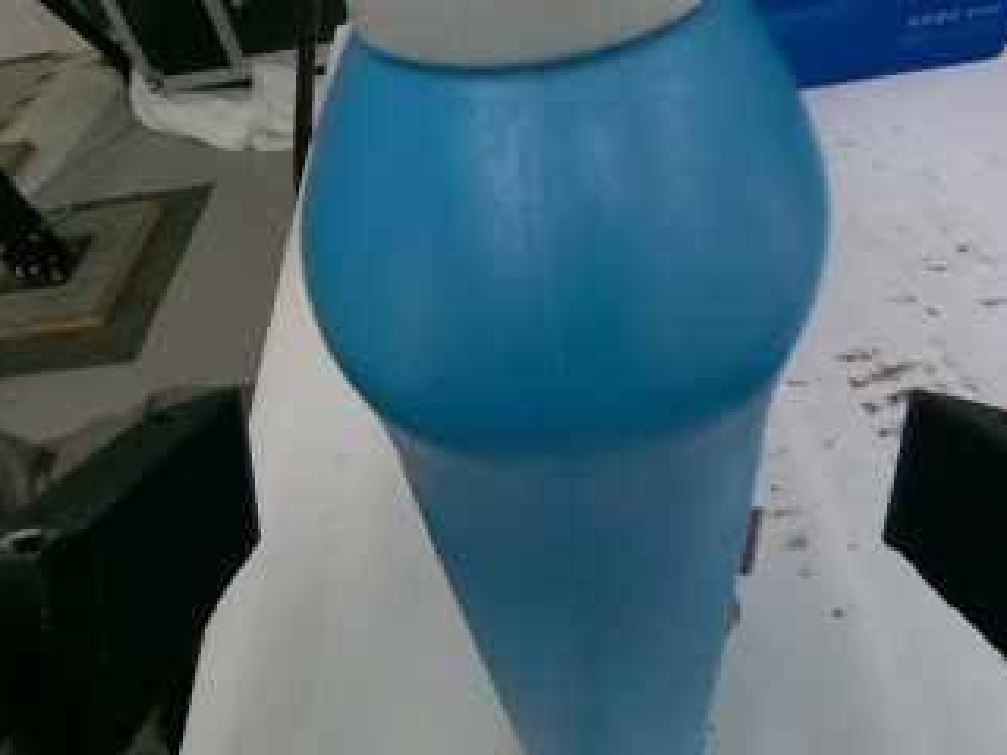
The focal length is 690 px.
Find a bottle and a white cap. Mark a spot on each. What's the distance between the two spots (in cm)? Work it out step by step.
Bottle: pixel (564, 202), depth ≈ 5.0 cm
White cap: pixel (445, 33), depth ≈ 5.0 cm
Gap across the image ≈ 1.5 cm
Depth gap = 5.0 − 5.0 = 0.0 cm
Total distance = √(gap across the image² + depth gap²) = √(1.5² + 0.0²) = 1.5 cm
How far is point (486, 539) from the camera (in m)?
0.07
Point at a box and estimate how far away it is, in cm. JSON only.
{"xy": [848, 39], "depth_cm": 35.3}
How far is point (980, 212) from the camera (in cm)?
28.9
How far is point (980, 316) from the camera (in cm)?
25.1
